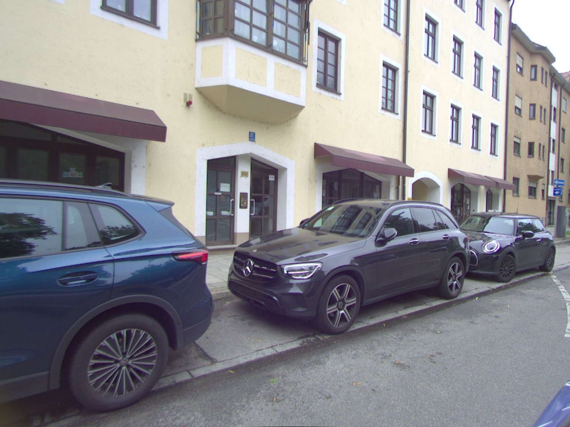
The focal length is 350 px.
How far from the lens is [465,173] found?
16962 millimetres

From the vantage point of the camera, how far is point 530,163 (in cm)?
2584

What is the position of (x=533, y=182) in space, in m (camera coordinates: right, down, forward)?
(19.14, -2.30, 26.71)

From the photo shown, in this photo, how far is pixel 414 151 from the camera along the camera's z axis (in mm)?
15252

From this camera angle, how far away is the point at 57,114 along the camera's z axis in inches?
240

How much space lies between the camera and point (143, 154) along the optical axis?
25.8 feet

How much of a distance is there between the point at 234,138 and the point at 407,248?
5805 mm

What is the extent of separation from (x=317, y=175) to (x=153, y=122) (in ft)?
18.9

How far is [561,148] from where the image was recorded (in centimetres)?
3174

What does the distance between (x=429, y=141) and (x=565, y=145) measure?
26040mm

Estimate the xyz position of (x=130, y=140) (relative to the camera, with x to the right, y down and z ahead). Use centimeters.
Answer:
(-332, -153, 769)

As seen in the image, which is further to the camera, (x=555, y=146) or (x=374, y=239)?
(x=555, y=146)

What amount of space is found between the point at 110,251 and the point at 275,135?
798cm

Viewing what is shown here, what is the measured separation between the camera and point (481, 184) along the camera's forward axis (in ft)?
66.1

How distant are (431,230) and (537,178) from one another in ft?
90.4

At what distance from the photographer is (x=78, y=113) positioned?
6316mm

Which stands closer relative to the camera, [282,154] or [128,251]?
[128,251]

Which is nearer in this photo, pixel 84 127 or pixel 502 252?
pixel 84 127

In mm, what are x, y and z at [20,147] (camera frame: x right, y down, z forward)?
(-4968, -1202, 6767)

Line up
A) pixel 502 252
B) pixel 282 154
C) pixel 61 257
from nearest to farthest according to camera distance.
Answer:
pixel 61 257
pixel 502 252
pixel 282 154

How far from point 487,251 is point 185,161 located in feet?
23.1

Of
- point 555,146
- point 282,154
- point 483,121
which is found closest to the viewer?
point 282,154

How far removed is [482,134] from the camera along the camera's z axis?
66.0 feet
